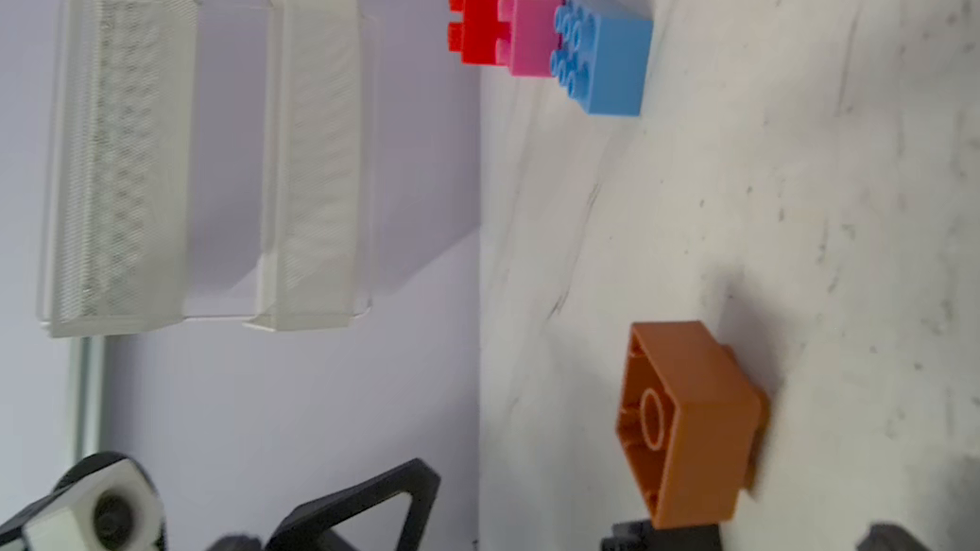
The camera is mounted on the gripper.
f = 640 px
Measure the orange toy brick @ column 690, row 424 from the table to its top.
Approximately 0.022 m

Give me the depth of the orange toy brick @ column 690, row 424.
Approximately 0.138 m

